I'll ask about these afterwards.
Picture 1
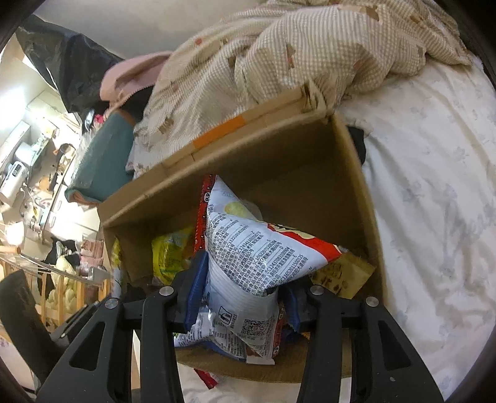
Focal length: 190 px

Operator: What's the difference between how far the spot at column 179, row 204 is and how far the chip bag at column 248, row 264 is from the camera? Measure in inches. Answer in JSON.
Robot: {"estimate_in": 5.1}
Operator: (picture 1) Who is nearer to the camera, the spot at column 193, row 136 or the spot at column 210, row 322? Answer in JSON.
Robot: {"estimate": "spot at column 210, row 322"}
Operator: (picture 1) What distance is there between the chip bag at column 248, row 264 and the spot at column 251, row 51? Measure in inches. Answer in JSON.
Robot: {"estimate_in": 13.9}
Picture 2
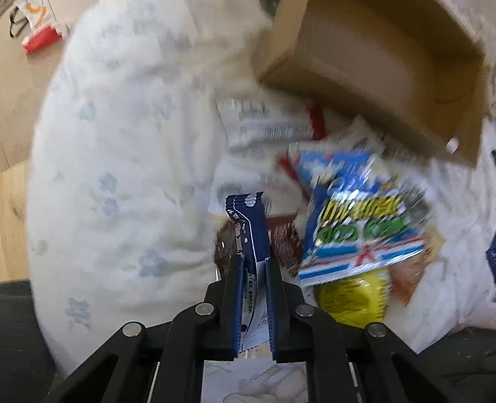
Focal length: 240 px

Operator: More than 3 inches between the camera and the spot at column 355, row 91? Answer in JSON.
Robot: {"estimate": true}
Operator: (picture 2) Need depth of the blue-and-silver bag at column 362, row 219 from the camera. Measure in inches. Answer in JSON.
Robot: {"estimate_in": 5.7}
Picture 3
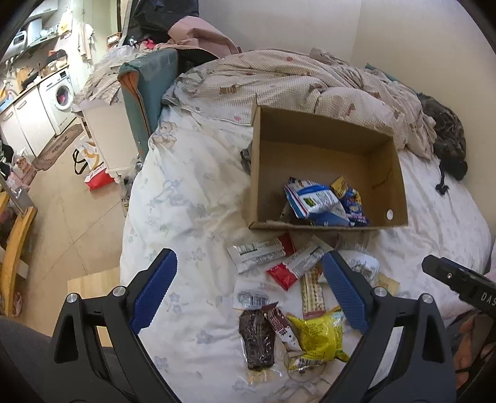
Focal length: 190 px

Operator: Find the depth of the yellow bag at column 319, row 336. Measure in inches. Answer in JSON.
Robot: {"estimate_in": 6.6}
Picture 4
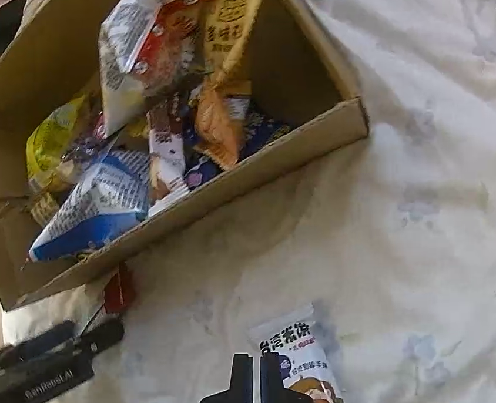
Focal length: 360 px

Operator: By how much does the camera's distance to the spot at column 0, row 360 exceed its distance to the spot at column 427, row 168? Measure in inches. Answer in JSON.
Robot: {"estimate_in": 1.2}
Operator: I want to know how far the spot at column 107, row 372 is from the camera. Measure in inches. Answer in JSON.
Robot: {"estimate_in": 10.0}
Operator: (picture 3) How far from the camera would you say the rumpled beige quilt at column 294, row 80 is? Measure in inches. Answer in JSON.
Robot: {"estimate_in": 21.4}
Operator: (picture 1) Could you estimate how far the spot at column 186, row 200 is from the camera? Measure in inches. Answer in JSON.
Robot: {"estimate_in": 8.1}
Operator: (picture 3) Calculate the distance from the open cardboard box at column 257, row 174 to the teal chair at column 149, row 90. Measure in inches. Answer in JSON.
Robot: {"estimate_in": 16.7}
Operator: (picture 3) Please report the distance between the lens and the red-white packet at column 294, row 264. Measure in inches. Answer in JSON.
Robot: {"estimate_in": 10.5}
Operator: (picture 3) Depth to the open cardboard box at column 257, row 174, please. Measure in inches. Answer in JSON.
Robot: {"estimate_in": 9.6}
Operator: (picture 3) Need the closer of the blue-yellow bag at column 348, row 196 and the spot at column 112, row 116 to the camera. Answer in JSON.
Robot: {"estimate": "blue-yellow bag at column 348, row 196"}
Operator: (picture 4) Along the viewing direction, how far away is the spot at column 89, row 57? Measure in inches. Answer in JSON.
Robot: {"estimate_in": 11.1}
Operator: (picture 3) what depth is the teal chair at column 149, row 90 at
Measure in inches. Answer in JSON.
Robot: {"estimate_in": 16.1}
